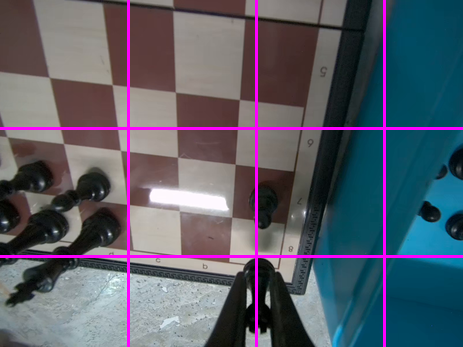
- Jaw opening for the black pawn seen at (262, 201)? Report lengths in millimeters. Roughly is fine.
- 15 mm
